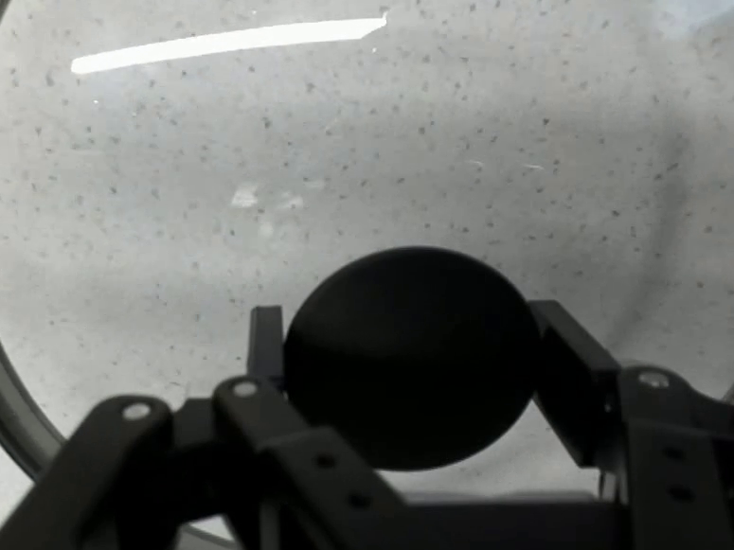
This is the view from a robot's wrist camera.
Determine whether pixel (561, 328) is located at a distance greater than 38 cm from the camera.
No.
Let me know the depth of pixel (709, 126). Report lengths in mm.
275 mm.
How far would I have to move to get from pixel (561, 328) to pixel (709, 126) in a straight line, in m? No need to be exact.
0.16 m.
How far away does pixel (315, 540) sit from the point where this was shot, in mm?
86 mm.
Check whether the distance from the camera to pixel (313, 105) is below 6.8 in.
No.
